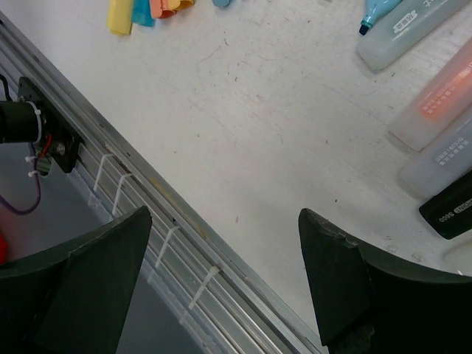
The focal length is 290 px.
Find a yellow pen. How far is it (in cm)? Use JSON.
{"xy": [120, 10], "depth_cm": 29.6}
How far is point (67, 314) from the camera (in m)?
0.077
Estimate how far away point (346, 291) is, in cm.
8.6
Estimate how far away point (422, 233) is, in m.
0.183
